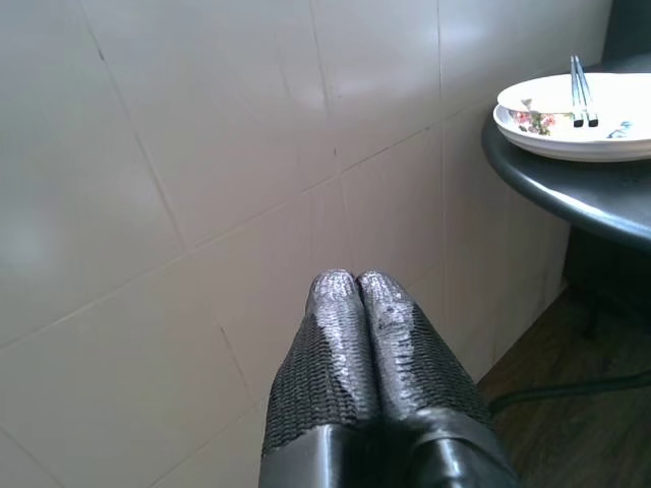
Work out how far the surface at (285,133) is from the surface at (164,141). -> Around 11.7 centimetres
What is the range offset of the surface at (561,422) behind the surface at (609,146)? -> Around 51.3 centimetres
Please estimate how far the surface at (561,422) lies from the surface at (173,344). -> Around 86.1 centimetres
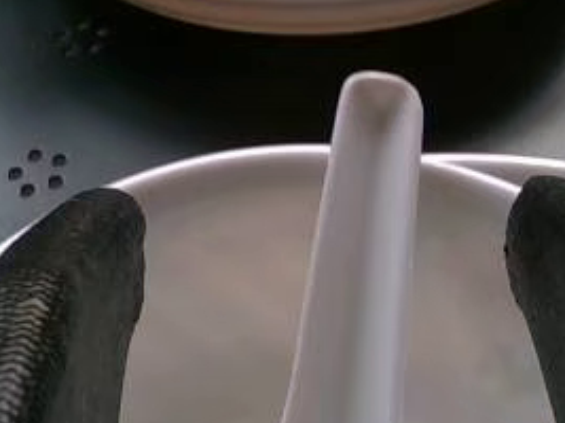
Work out how far the surface at (11,108) is from the surface at (24,121). -> Around 0.7 centimetres
Please estimate how far the surface at (83,187) lies from the surface at (1,398). -> Around 15.7 centimetres
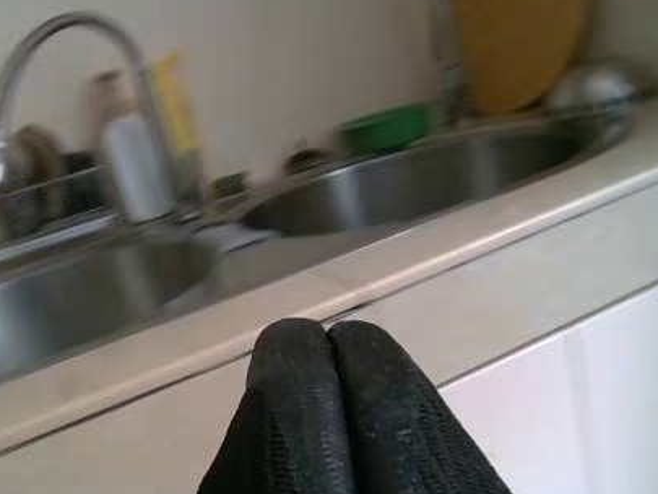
Work out how far the surface at (67,129) is from the surface at (158,212). -> Around 15.2 centimetres
Please estimate how far the surface at (241,203) lies from the surface at (655,215). -> Around 47.0 centimetres
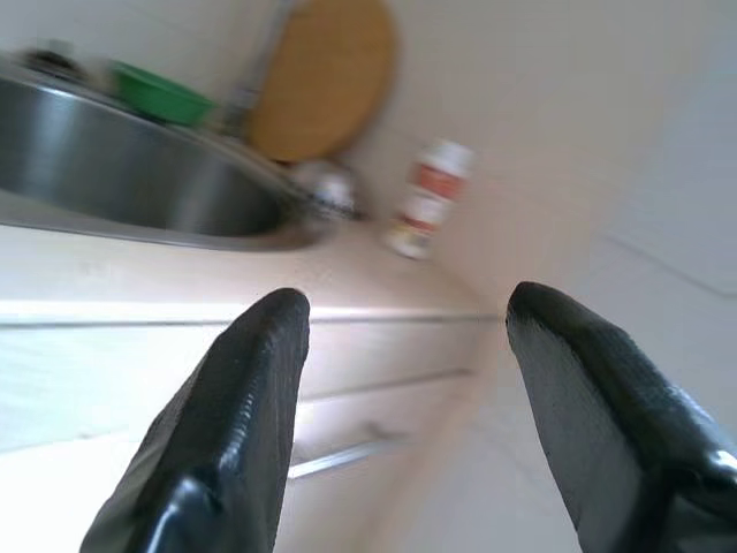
Work out how far the surface at (114,319) is from the surface at (206,86). -> Around 66.7 centimetres
Please estimate how far the surface at (236,105) lies from the surface at (457,353). -> Around 56.1 centimetres
